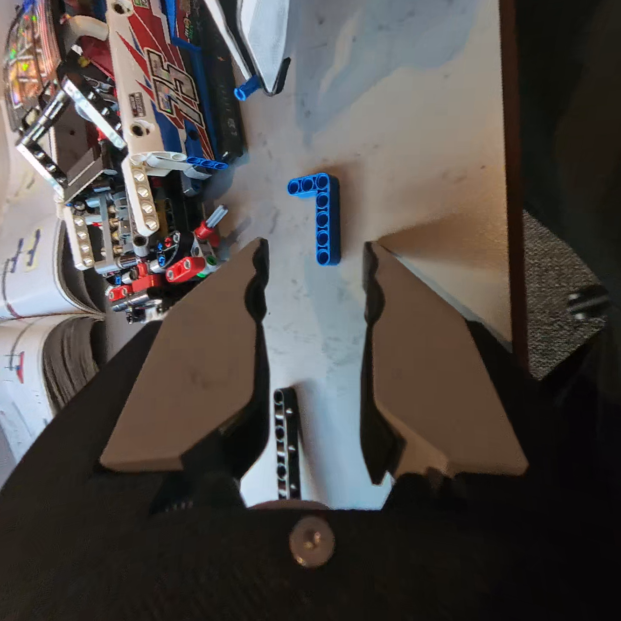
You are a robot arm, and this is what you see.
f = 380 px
Q1. What's the depth of pixel (225,115) in this frame?
A1. It's roughly 18.5 cm from the lens.

Q2. Camera distance of pixel (68,61)?
A2. 17.8 cm.

Q3. For this image, determine the depth of pixel (573,359).
A3. Maybe 21.7 cm.

Q4. Tell me the distance between the camera and pixel (211,212).
A4. 21.2 cm, roughly.

Q5. What depth does the camera see pixel (400,38) at?
A5. Its depth is about 13.7 cm.

Q6. Where along the depth axis is pixel (417,238), counting from the camera?
A6. Roughly 14.1 cm from the viewpoint.

Q7. Could you work out the distance between pixel (327,348) and pixel (68,61)?
A7. I get 19.0 cm.

